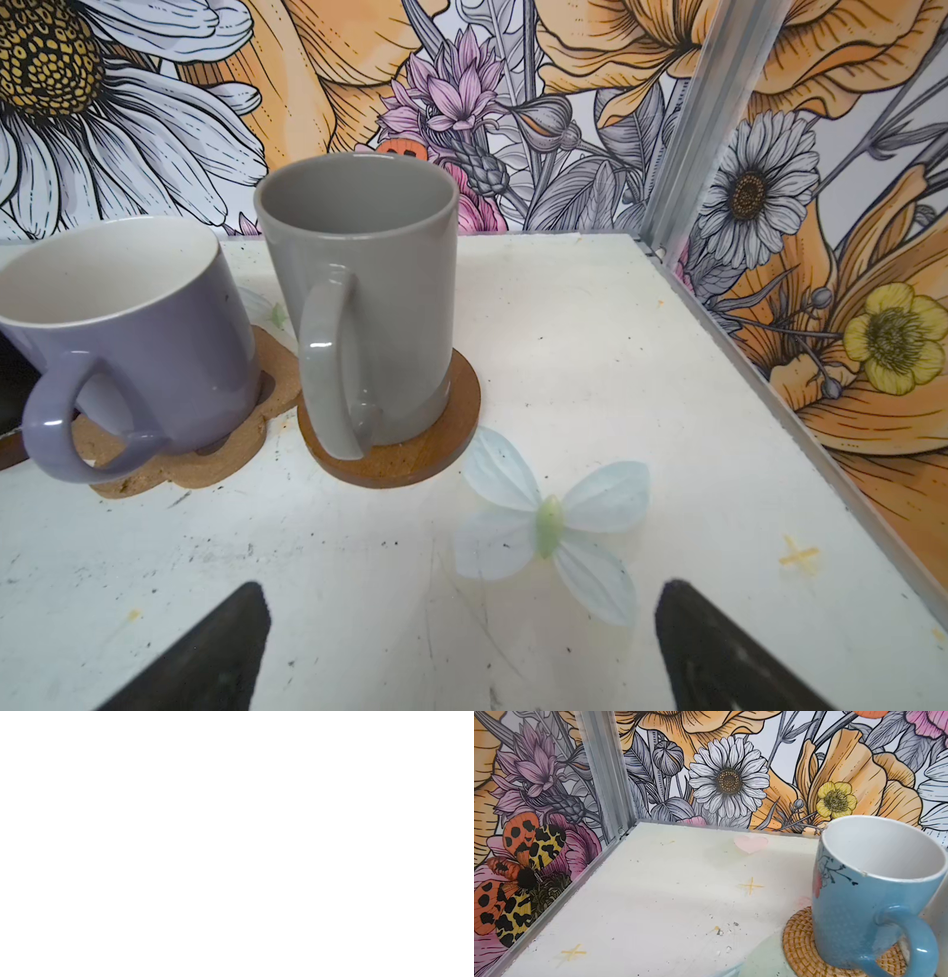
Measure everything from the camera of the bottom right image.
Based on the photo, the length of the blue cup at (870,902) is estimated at 115 millimeters.
